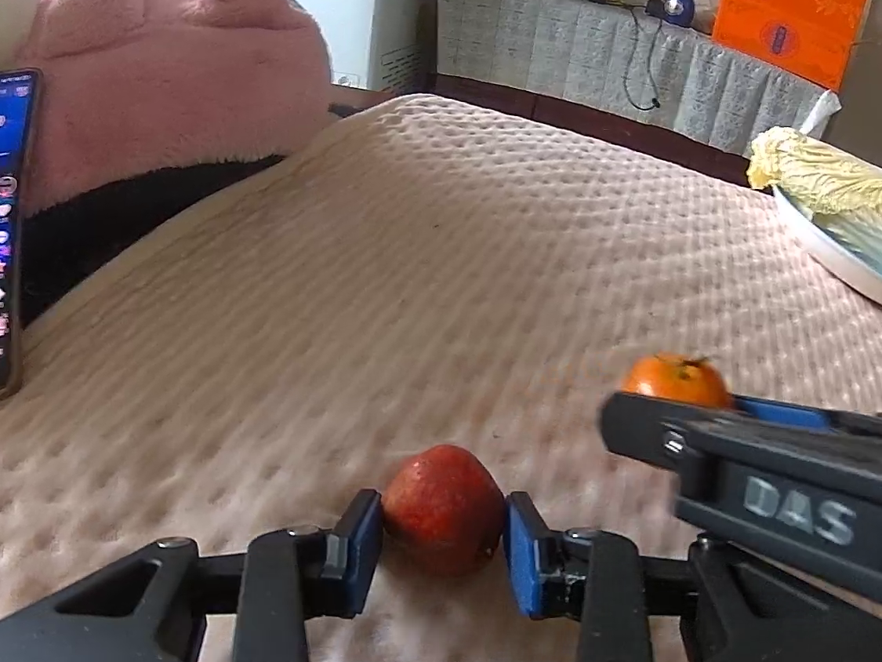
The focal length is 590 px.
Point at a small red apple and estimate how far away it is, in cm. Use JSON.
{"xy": [442, 509], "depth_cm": 14.0}
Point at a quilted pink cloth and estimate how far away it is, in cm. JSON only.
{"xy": [407, 285], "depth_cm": 26.9}
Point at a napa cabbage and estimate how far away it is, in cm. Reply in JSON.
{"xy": [854, 207], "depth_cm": 35.4}
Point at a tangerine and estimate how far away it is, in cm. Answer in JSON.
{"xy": [677, 380], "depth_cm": 17.0}
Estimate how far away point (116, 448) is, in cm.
17.6
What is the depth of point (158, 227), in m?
0.27
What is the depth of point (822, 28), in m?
1.17
